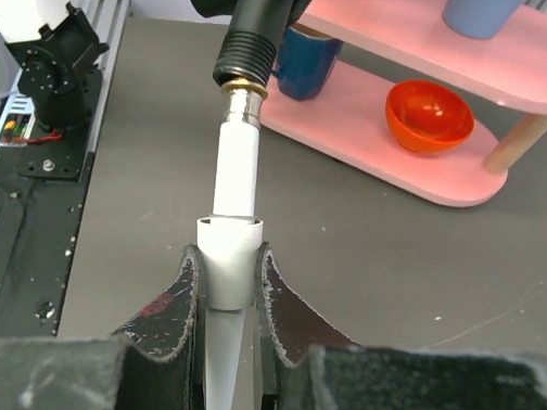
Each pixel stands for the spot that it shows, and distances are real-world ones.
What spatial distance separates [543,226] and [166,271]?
495 mm

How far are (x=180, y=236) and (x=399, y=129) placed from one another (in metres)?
0.297

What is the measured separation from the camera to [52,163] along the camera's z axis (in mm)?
502

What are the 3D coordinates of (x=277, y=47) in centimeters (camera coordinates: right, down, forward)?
(0.1, -5.8, 15.6)

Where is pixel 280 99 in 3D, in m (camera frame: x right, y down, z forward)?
(0.009, -0.149, 0.601)

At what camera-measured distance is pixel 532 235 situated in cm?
57.3

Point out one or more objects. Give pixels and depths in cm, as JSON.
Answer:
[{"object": "orange bowl", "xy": [429, 116], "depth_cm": 57.8}, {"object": "white hose", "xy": [229, 252], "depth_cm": 13.5}]

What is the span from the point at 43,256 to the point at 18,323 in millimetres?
74

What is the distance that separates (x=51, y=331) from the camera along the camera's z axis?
40.3cm

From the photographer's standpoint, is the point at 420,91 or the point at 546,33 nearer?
the point at 546,33

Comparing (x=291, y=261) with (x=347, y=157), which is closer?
(x=291, y=261)

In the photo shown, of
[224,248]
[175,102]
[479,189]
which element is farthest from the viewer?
[175,102]

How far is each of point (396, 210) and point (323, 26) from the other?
24.9cm

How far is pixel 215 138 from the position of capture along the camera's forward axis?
1.900 feet

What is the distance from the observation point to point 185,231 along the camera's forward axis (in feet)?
1.612

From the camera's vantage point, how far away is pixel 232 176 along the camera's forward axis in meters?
0.143

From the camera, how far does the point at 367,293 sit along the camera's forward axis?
48.7 cm

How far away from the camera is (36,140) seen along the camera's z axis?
51.3 cm
